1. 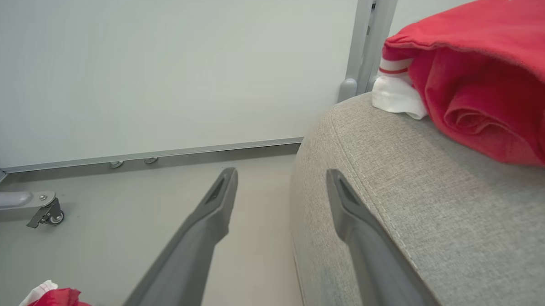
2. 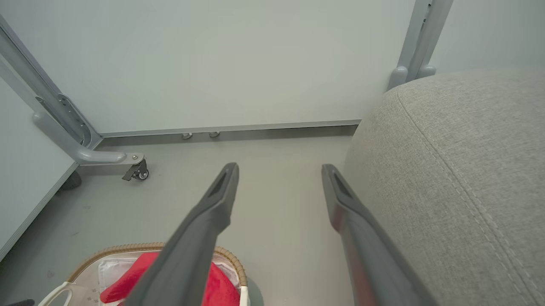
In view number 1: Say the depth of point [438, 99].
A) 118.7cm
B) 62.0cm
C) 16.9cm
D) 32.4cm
C
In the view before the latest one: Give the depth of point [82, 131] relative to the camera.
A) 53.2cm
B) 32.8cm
A
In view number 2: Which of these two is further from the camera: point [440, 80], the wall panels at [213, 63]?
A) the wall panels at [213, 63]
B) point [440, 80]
A
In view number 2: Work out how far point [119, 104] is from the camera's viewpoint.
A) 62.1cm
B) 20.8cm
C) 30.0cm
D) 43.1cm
A
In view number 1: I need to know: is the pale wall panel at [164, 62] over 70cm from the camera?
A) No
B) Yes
A
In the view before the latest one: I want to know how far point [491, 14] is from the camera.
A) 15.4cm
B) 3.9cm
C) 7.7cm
A
